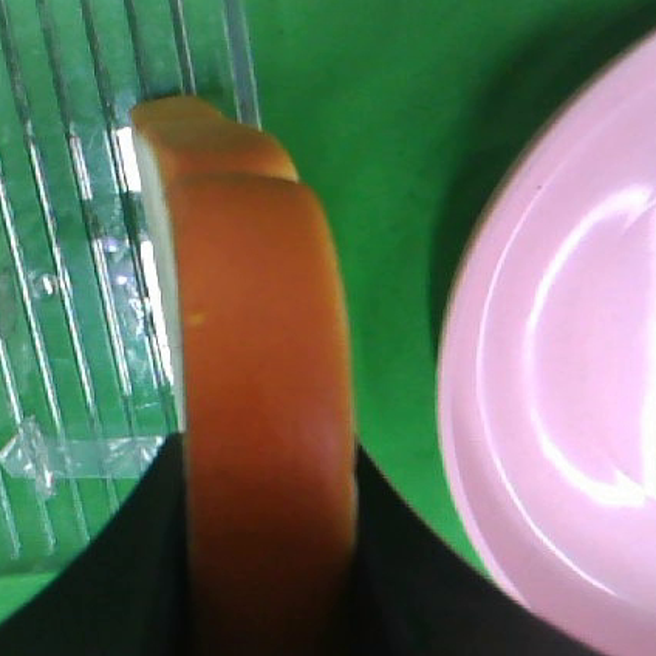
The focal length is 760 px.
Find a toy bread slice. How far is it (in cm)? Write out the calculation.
Pixel: (266, 416)
Endpoints: (184, 403), (350, 384)
Apparent size = √((350 − 184)² + (403 − 384)²) = 167 px
Physical size ≈ 1.9 cm
Distance from the camera = focal length × physical size ÷ apparent size = 760 × 1.9 ÷ 167 = 8.6 cm
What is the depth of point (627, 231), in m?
0.203
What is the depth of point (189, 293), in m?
0.083
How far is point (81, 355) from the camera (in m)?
0.221
